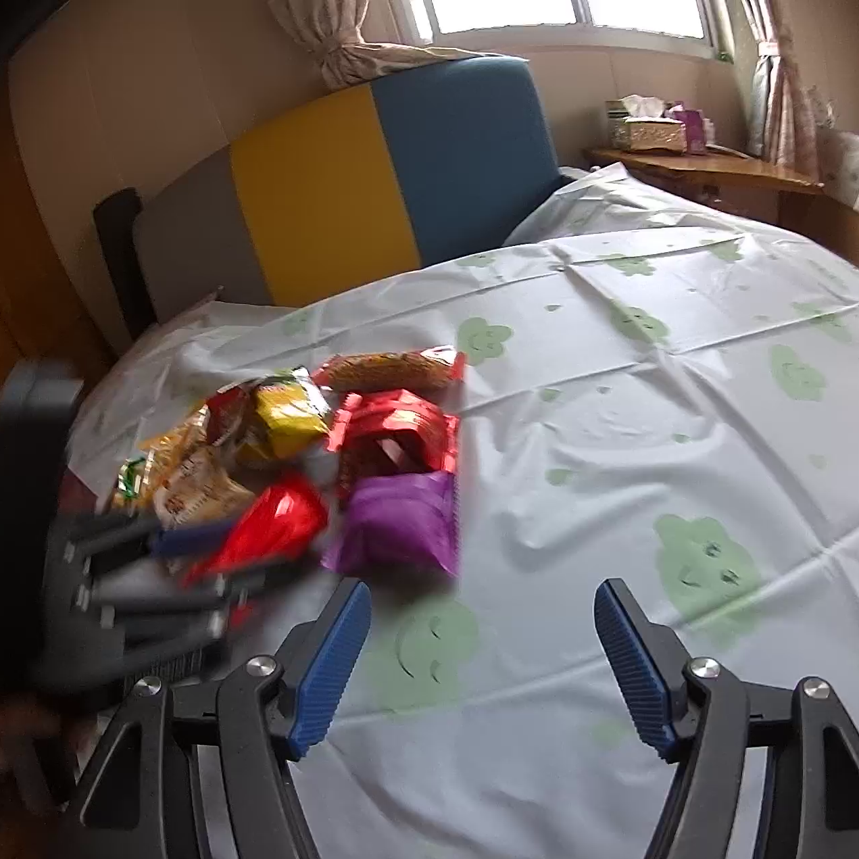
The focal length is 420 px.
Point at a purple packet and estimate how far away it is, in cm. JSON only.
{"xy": [400, 524], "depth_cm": 17.3}
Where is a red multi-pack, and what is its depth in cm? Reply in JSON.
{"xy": [397, 433], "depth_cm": 20.6}
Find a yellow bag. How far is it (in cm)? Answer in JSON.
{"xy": [288, 413], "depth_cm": 23.6}
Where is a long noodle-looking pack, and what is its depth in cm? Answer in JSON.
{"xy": [390, 370], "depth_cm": 26.7}
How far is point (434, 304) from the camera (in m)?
0.365
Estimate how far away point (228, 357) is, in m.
0.398
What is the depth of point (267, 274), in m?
0.829
